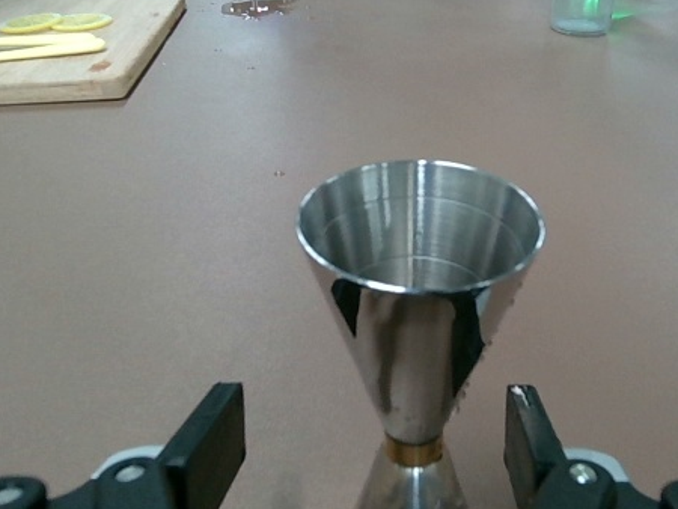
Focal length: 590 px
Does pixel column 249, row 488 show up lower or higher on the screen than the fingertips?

lower

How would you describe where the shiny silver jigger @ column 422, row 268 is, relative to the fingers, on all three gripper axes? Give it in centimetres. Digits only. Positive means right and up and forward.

1.3, 4.7, -3.3

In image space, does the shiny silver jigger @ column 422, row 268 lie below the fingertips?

no

